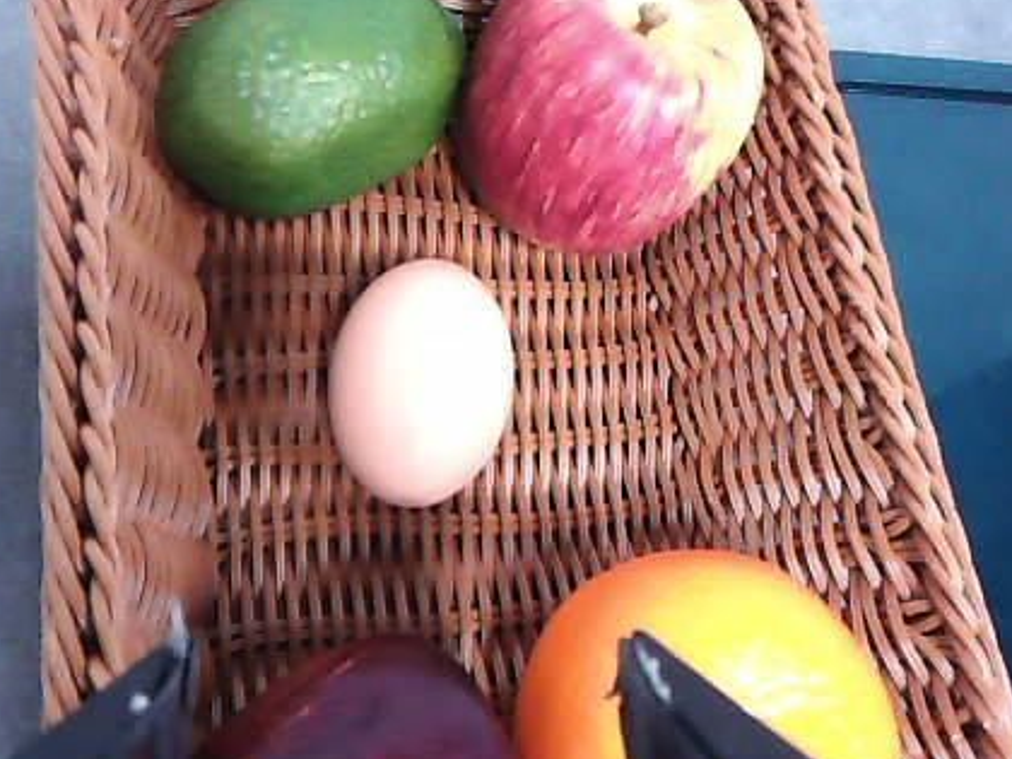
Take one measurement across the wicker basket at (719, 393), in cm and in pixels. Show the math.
Physical span ≈ 19.6 cm
Opposite edges: (42, 368), (912, 368)
Apparent span = 912 - 42 = 870 px
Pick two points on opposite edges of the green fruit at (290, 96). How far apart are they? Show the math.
Physical span ≈ 7.6 cm
Opposite edges: (167, 158), (450, 17)
Apparent span = √((450 - 167)² + (158 - 17)²) = 316 px
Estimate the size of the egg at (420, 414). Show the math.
Physical span ≈ 5.8 cm
Opposite edges: (420, 261), (420, 507)
Apparent span = 507 - 261 = 246 px
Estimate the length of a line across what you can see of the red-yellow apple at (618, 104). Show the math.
Physical span ≈ 6.7 cm
Opposite edges: (482, 36), (728, 159)
Apparent span = √((728 - 482)² + (159 - 36)²) = 275 px
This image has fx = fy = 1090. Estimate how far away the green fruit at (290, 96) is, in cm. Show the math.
Depth = focal length · physical span / apparent span = 1090 · 7.6 / 316 = 26.2 cm
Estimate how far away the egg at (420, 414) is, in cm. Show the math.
Depth = focal length · physical span / apparent span = 1090 · 5.8 / 246 = 25.7 cm
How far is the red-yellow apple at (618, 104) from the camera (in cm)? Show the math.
Depth = focal length · physical span / apparent span = 1090 · 6.7 / 275 = 26.6 cm
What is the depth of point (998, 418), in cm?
34.2
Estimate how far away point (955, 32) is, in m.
0.402
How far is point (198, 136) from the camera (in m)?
0.249
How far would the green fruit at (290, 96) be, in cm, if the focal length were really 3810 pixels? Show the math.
Depth = focal length · physical span / apparent span = 3810 · 7.6 / 316 = 91.6 cm
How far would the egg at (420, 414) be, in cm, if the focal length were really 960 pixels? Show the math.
Depth = focal length · physical span / apparent span = 960 · 5.8 / 246 = 22.6 cm
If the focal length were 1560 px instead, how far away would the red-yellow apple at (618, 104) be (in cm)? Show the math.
Depth = focal length · physical span / apparent span = 1560 · 6.7 / 275 = 38.0 cm
